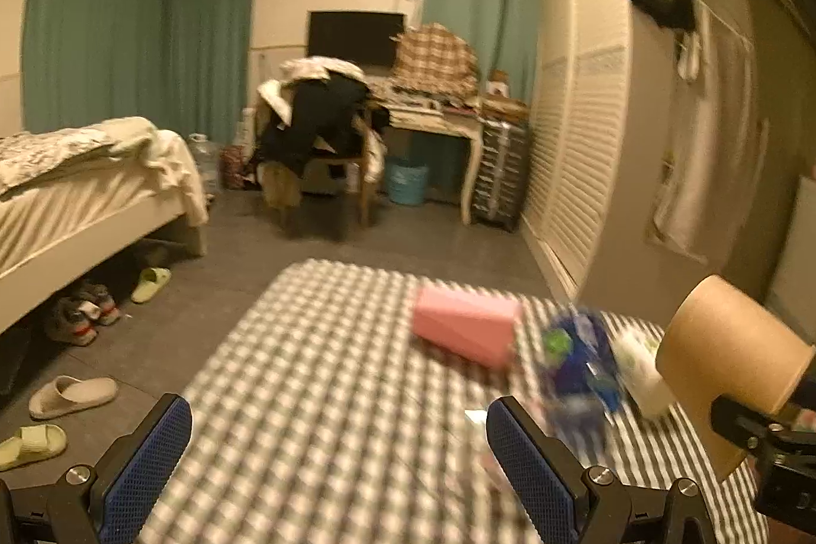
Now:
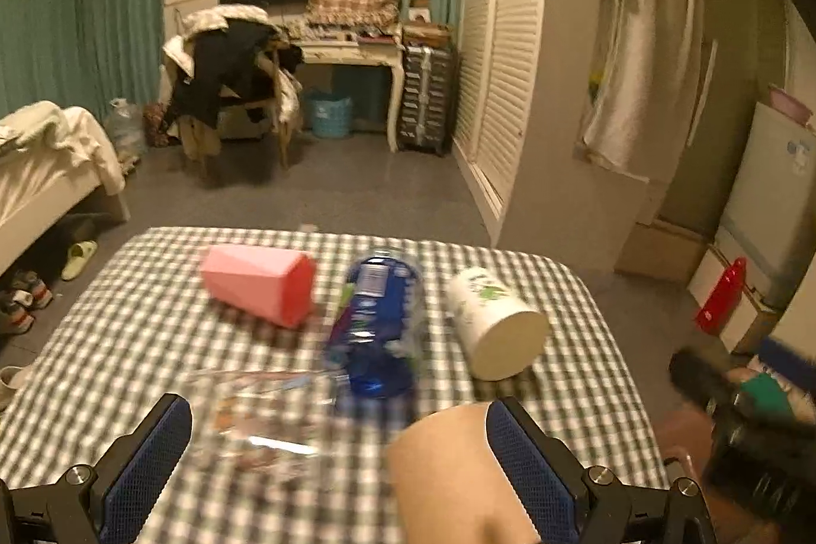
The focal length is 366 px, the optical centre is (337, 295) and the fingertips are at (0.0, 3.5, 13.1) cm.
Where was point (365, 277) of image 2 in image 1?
[579, 329]
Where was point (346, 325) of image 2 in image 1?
[571, 370]
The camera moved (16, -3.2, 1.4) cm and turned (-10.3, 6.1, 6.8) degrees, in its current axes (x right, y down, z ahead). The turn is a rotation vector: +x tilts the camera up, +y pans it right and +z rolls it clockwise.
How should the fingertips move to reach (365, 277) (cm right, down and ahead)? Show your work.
Match in image 1: (579, 329)
Lens distortion: too large to triangulate
Depth by eye ≈ 27.3 cm
Right of the camera = (x − centre x) × depth / focal length = (365 − 337) × 27.3 / 366 = 2.1 cm
Down from the camera = (y − centre y) × depth / focal length = (277 − 295) × 27.3 / 366 = -1.3 cm
From the fingertips = (right, down, depth) − fingertips = (2.1, -1.3, 27.3) − (0.0, 3.5, 13.1) = (2.1, -4.8, 14.2) cm
Between the fingers? no
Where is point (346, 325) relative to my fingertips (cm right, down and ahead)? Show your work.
Match in image 1: (571, 370)
Lens distortion: too large to triangulate
Depth by eye ≈ 24.2 cm
Right of the camera = (x − centre x) × depth / focal length = (346 − 337) × 24.2 / 366 = 0.6 cm
Down from the camera = (y − centre y) × depth / focal length = (325 − 295) × 24.2 / 366 = 2.0 cm
From the fingertips = (right, down, depth) − fingertips = (0.6, 2.0, 24.2) − (0.0, 3.5, 13.1) = (0.6, -1.5, 11.1) cm
Between the fingers? no
